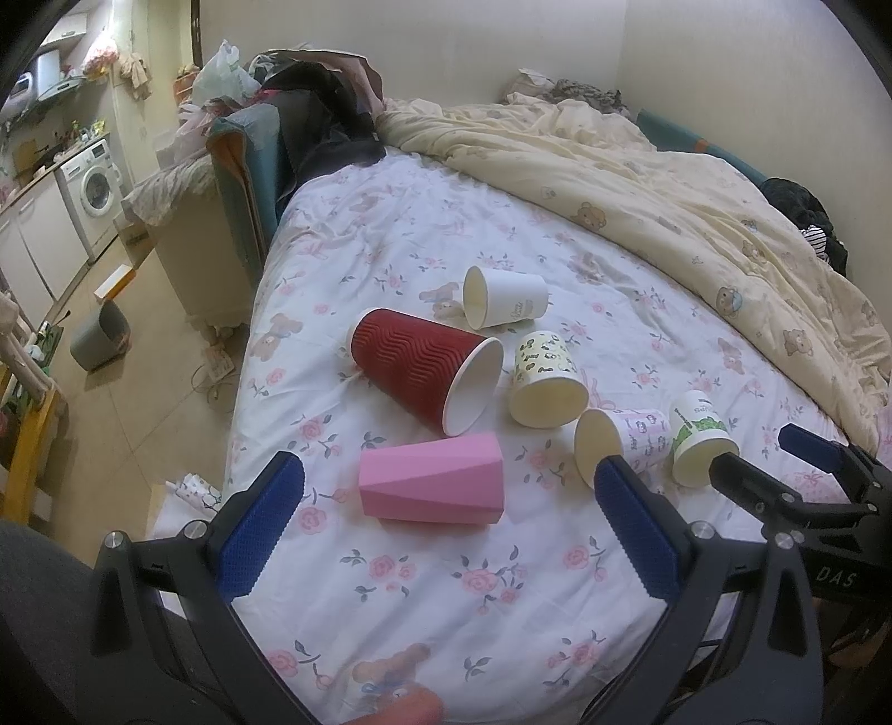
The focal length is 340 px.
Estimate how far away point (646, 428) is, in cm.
24.5
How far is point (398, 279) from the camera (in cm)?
42.8
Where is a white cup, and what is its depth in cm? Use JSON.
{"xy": [494, 295], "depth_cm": 34.3}
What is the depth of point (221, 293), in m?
0.769
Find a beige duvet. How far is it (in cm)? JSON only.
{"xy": [686, 212], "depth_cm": 56.0}
